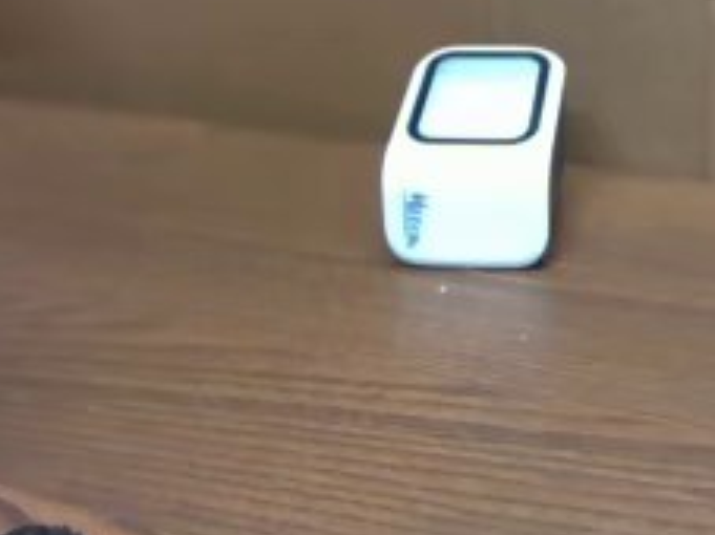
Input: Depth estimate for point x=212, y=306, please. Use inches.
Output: 21.8
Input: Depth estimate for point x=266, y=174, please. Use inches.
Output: 27.9
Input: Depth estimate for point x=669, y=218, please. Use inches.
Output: 22.8
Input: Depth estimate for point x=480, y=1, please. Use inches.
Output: 26.0
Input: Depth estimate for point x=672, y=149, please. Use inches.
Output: 24.8
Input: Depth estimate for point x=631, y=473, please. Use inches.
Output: 15.2
